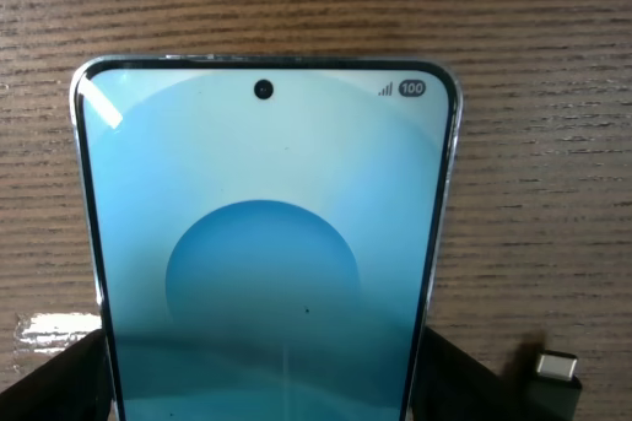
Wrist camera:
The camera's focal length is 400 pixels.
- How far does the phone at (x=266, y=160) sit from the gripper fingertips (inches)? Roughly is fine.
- About 2 inches from the phone.
